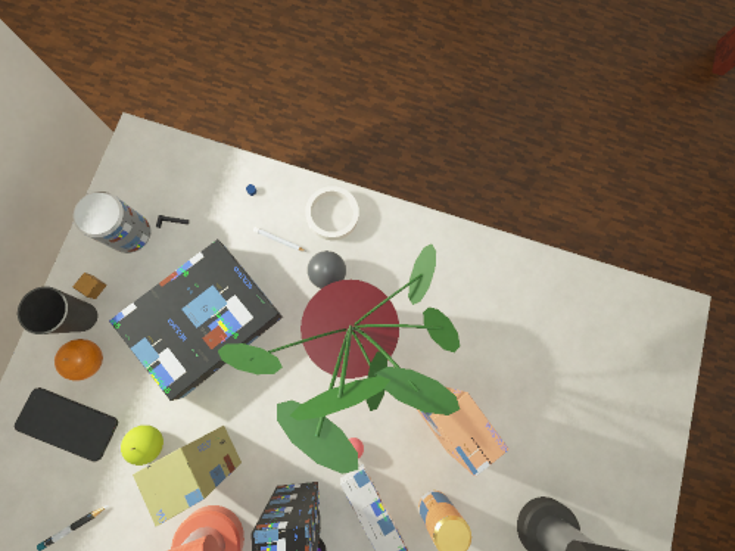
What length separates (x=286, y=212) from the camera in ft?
2.706

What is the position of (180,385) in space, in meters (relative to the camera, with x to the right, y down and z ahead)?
(-0.289, 0.170, 0.704)

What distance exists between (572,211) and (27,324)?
1.511m

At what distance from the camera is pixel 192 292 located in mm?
731

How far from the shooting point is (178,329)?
719mm

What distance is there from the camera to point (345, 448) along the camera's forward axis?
38.2 centimetres

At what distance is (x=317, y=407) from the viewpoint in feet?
1.202

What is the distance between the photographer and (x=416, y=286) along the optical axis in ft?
2.043

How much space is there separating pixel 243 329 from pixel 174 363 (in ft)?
0.382

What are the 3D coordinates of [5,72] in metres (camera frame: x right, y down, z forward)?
(-0.558, -0.312, 0.706)

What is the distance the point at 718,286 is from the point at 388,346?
4.720 feet

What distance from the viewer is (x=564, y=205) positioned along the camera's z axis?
1547 millimetres

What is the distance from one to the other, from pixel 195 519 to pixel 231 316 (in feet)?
1.023

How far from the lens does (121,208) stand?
0.701 metres

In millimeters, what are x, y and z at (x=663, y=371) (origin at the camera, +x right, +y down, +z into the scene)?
(529, 172, 805)

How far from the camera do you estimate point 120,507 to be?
72.1 centimetres
